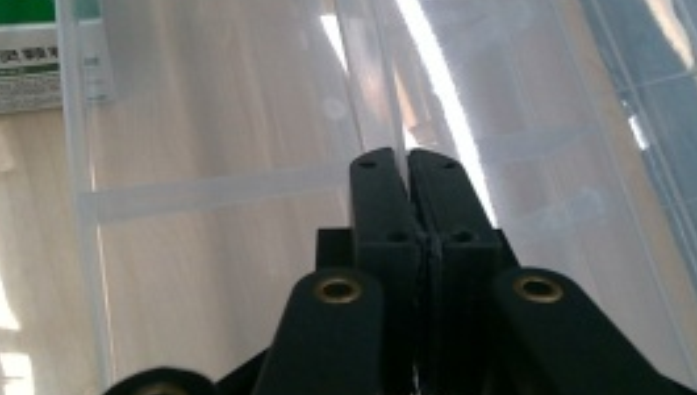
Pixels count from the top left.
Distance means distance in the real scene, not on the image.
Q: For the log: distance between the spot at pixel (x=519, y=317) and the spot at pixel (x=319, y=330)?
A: 2.3cm
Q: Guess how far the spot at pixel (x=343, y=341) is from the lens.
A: 6.4cm
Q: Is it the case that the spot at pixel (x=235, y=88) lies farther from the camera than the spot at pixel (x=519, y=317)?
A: yes
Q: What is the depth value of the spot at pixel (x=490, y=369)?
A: 7.7cm
